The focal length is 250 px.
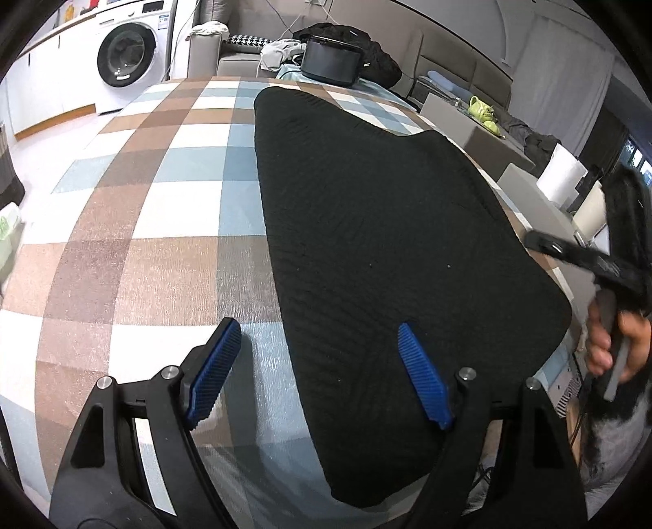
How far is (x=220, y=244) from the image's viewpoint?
0.615ft

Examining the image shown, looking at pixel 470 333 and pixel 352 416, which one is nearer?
pixel 352 416

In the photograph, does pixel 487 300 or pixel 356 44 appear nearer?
pixel 487 300

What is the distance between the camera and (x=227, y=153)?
10.73 inches

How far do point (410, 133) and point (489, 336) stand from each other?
0.511 m

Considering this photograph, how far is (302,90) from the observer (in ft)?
1.794

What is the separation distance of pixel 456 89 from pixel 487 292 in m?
3.477

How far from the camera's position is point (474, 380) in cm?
7.2

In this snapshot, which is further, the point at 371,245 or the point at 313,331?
the point at 371,245

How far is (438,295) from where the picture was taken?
0.198m

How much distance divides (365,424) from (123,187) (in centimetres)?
29.6

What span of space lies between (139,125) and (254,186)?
26.5 centimetres

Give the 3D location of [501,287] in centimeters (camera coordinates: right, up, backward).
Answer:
(20.2, -3.2, -22.1)

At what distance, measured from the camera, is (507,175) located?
51.5cm

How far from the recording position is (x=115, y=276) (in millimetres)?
143

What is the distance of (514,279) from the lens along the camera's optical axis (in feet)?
0.766

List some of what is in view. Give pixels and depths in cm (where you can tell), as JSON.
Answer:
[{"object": "paper roll", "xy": [562, 175]}, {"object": "black bin", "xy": [330, 61], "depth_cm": 111.0}, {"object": "black knitted garment", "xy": [367, 224], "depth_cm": 22.4}, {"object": "checked tablecloth", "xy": [163, 203], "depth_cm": 19.9}, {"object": "washing machine", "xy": [126, 53]}]

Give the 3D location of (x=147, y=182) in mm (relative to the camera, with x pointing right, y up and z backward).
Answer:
(-178, 80, -211)
